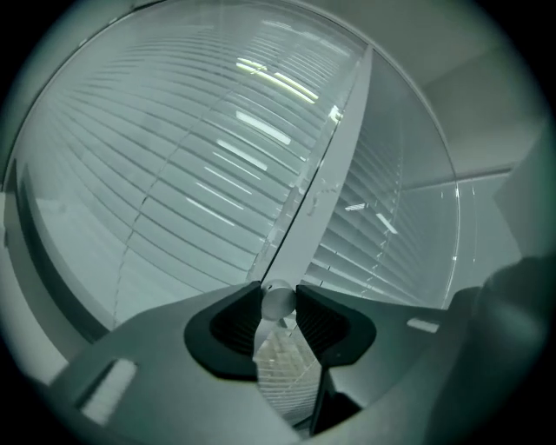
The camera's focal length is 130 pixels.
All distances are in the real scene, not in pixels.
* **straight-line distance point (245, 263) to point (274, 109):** 20.1 cm
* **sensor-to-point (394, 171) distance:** 21.1 cm
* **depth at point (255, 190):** 14.5 cm
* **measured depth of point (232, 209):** 13.8 cm
